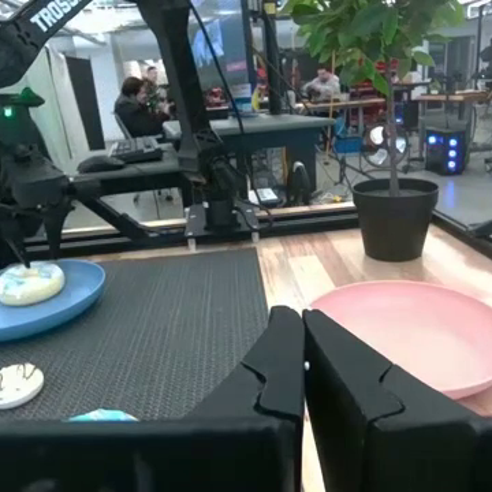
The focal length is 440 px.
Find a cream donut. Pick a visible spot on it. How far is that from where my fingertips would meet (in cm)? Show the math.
Where the fingertips would meet: at (301, 326), depth ~ 10.9 cm
Cream donut: at (29, 284), depth ~ 55.4 cm
Ahead = object depth - fingertip depth = 55.4 - 10.9 = 44.5 cm
Right of the fingertips ~ -29.8 cm
Down from the fingertips ~ 2.5 cm
Total distance = sqrt(ahead**2 + right**2 + down**2) = sqrt(44.5**2 + (-29.8)**2 + 2.5**2) = 53.6 cm
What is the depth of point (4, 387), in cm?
38.4
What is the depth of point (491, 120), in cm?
382.0
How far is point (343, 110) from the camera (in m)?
3.506
